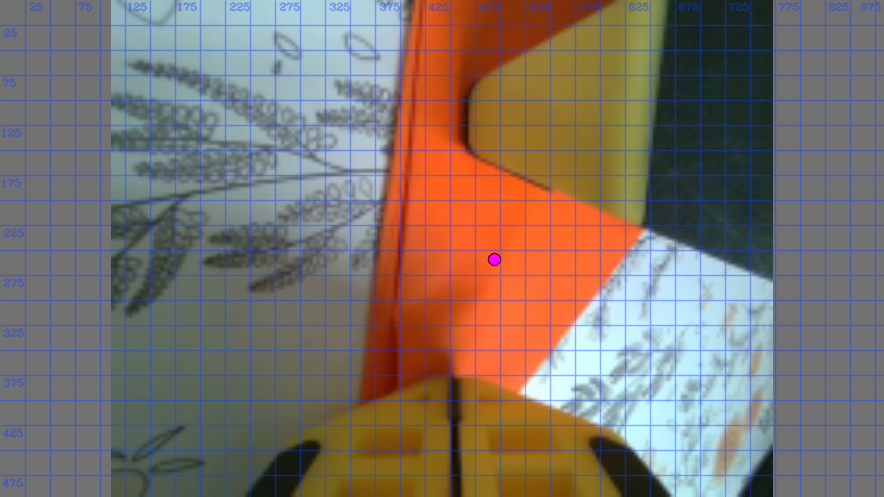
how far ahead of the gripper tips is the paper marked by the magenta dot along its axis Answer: about 19 mm
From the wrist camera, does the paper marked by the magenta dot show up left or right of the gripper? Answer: right
